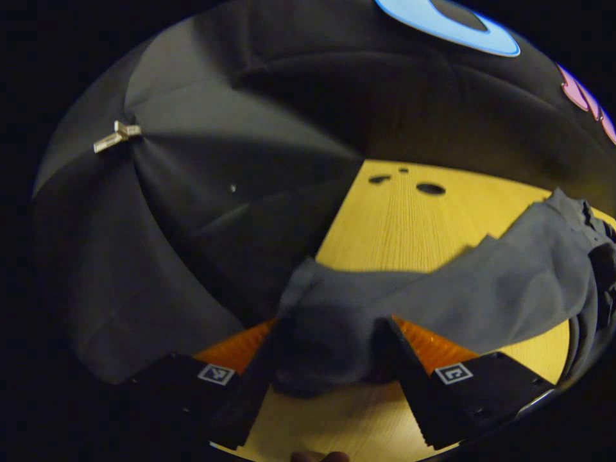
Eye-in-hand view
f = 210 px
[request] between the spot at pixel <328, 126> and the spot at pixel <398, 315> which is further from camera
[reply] spot at pixel <328, 126>
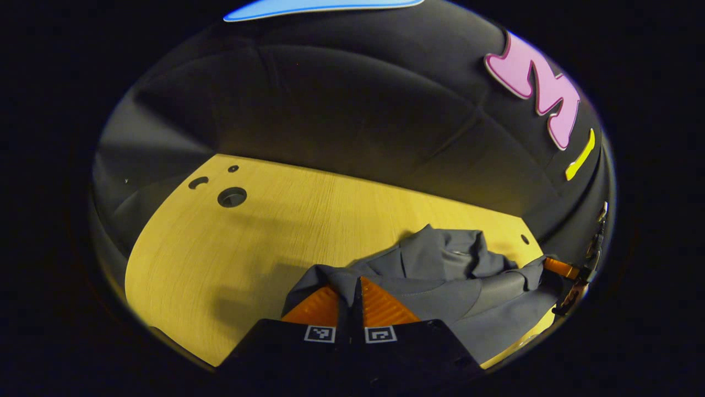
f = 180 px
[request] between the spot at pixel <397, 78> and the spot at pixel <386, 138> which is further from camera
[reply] spot at pixel <386, 138>
